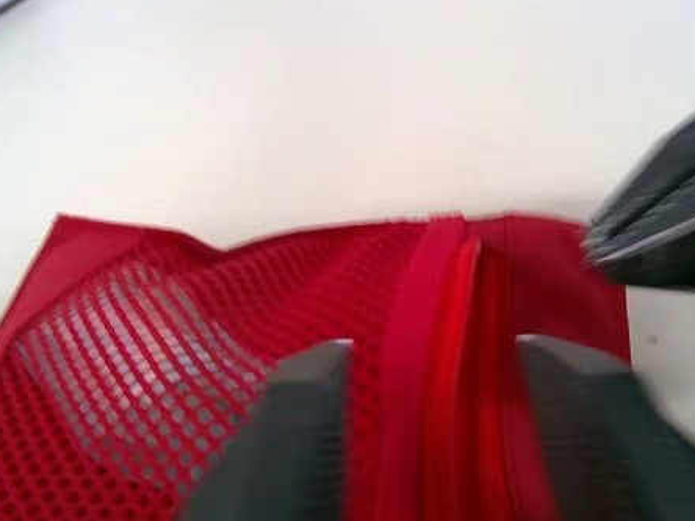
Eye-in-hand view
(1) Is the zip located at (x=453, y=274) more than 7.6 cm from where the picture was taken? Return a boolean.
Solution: True
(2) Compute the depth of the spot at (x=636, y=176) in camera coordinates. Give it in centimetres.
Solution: 9.9 cm.
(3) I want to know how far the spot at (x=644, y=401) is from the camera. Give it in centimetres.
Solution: 6.9 cm.
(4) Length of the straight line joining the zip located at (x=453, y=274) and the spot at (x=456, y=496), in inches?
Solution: 2.1 in.
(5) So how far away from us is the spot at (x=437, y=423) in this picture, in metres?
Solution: 0.112 m.
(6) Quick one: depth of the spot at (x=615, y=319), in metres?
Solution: 0.145 m.
